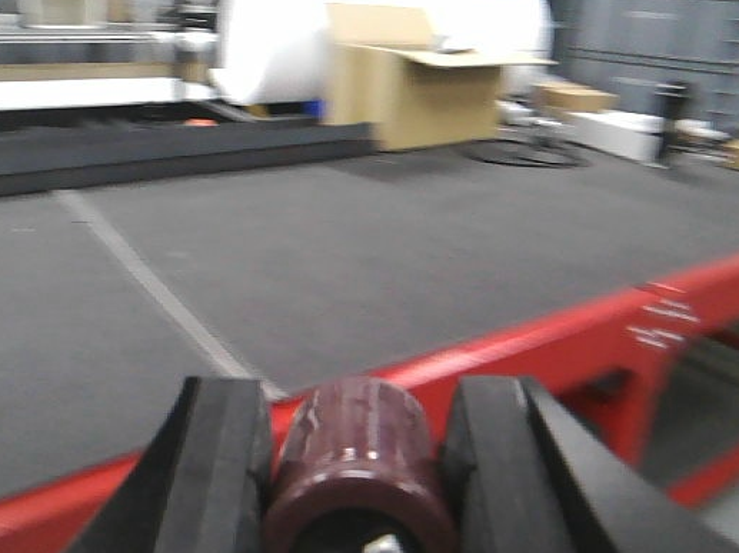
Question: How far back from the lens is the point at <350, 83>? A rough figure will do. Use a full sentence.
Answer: In camera coordinates, the point at <350, 83> has a depth of 173 centimeters.

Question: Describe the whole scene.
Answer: A wide dark grey work surface with a bright red frame along its edge fills most of the view, with a pale line running across it. Towards the back are an open cardboard box, some black cables, large white rounded shapes and other blurry equipment. In the foreground, two dark gripper fingers are on either side of a shiny maroon object.

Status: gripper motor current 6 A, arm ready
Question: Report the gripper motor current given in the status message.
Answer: 6 A

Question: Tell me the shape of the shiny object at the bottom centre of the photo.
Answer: It is rounded and roughly cylindrical, with a wider rim at the near end.

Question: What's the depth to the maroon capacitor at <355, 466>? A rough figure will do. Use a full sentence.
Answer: Relative to the camera, the maroon capacitor at <355, 466> sits at a depth of 10 centimeters.

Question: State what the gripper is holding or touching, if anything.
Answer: It appears to be holding a shiny, dark maroon rounded object between its two fingers.

